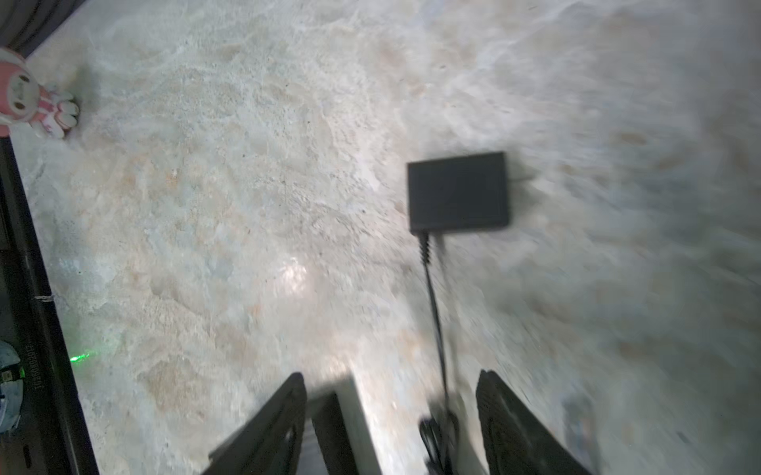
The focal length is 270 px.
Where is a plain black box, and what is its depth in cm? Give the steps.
Position in the image: (458, 198)
Opposite edges: (408, 197), (506, 189)
Size in pixels = sqrt((506 - 408)^2 + (197 - 189)^2) = 98 px
Physical size: about 4.6 cm
Distance = focal length * physical size / size in pixels = 270 * 4.6 / 98 = 12.7 cm
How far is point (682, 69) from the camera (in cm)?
13.6
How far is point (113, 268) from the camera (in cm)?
20.4
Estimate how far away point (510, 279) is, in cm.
14.4
